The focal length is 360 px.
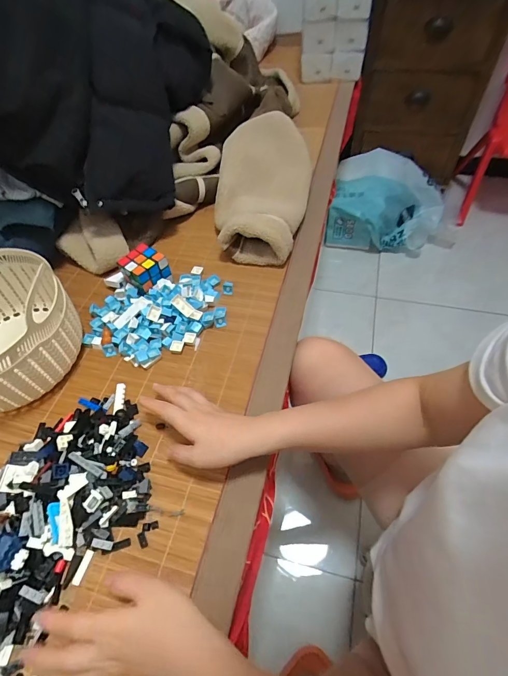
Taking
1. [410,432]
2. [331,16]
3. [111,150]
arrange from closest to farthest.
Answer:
[410,432]
[111,150]
[331,16]

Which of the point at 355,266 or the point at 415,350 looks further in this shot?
the point at 355,266

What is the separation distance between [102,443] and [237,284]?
32.7 cm

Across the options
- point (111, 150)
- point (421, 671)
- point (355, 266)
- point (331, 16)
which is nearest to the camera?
point (421, 671)

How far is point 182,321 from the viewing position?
56.9 centimetres

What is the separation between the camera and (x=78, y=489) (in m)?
0.42

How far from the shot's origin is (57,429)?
48.8cm

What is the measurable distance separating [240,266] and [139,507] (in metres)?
0.42

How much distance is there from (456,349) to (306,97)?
90.4 centimetres

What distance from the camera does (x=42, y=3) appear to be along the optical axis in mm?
574

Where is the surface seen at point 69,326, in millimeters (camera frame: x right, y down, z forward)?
(-264, -17, 513)

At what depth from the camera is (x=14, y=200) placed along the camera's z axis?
59.0 centimetres

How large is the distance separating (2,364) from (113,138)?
17.61 inches

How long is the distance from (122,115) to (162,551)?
69.5cm

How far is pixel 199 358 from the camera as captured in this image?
54.3 cm

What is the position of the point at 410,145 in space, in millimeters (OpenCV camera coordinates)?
(579, -711, 1325)

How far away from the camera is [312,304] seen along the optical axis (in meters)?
1.22

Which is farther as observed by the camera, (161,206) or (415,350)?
(415,350)

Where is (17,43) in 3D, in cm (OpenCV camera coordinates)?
(-34.4, -42.9, 52.2)

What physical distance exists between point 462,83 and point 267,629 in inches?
63.58

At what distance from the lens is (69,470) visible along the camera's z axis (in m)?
0.43

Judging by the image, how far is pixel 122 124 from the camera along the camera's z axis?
2.129 feet

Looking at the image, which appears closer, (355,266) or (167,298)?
(167,298)
